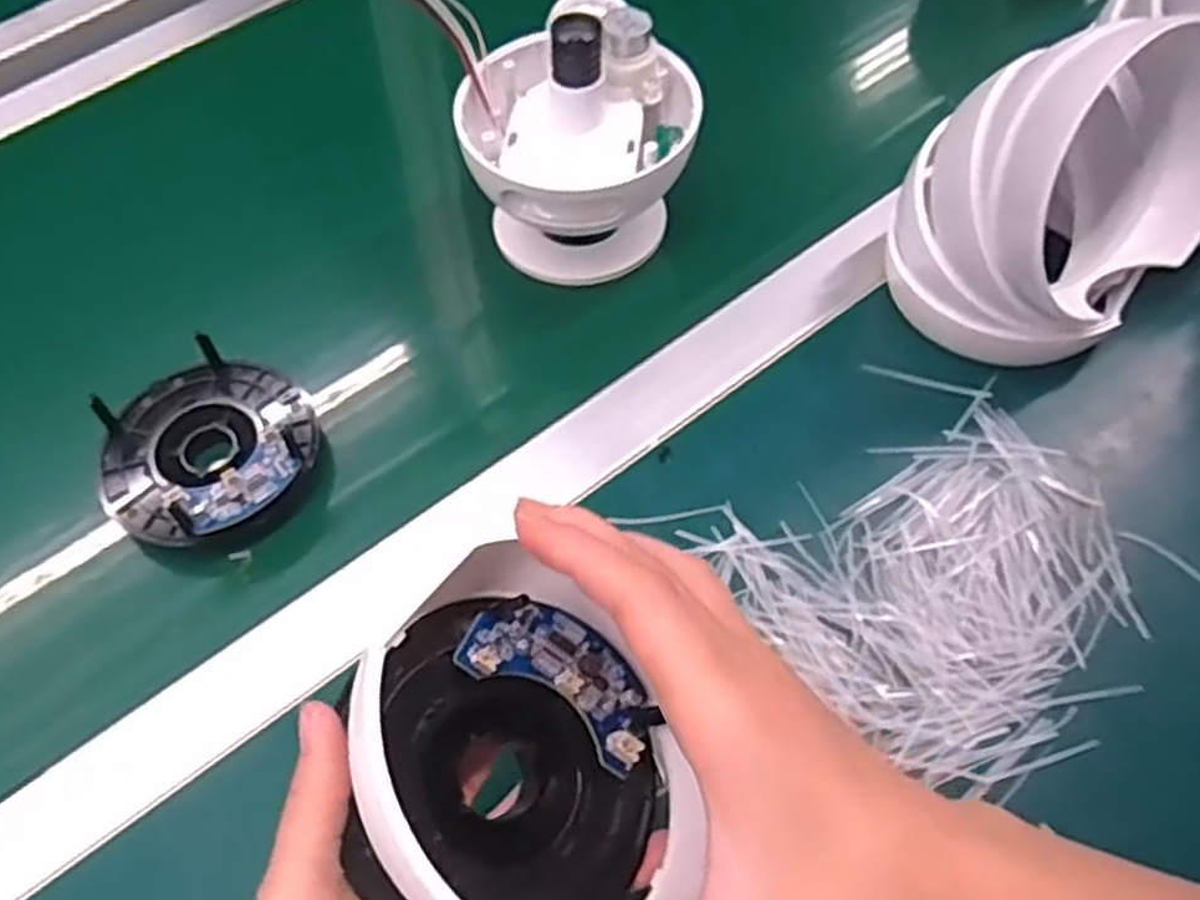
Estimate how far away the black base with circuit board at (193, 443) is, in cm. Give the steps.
Opposite edges: (102, 443), (325, 441)
True size ≈ 10.5 cm
Apparent size = sqrt((325 - 102)^2 + (443 - 441)^2) = 223 px
Focal length ≈ 920 px
Depth = focal length * true size / apparent size = 920 * 10.5 / 223 = 43.3 cm
